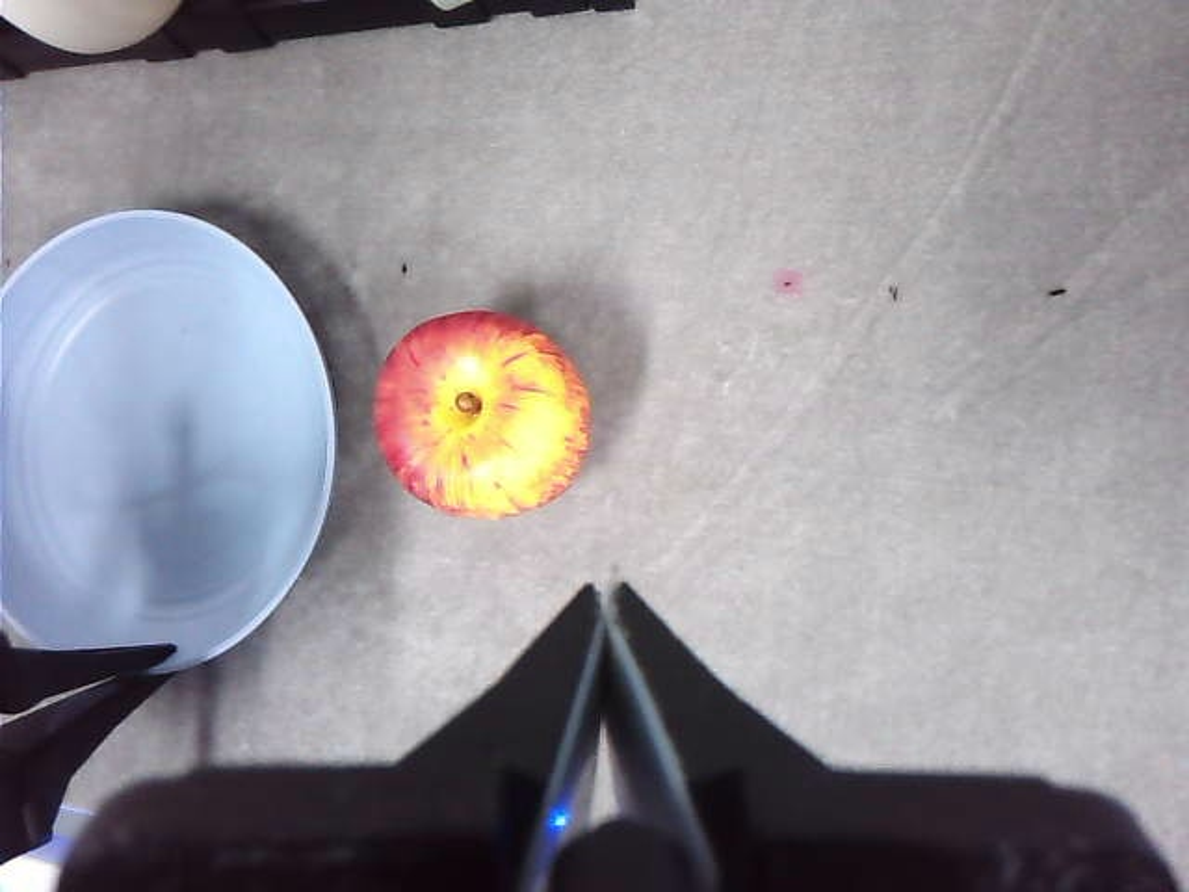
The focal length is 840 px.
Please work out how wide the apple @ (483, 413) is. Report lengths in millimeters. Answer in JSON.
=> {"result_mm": 76}
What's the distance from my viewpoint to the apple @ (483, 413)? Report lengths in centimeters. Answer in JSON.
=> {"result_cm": 28.4}
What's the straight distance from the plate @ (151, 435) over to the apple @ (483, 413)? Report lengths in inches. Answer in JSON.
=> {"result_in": 8.1}
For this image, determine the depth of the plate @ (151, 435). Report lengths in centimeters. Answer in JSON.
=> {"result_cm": 39.6}
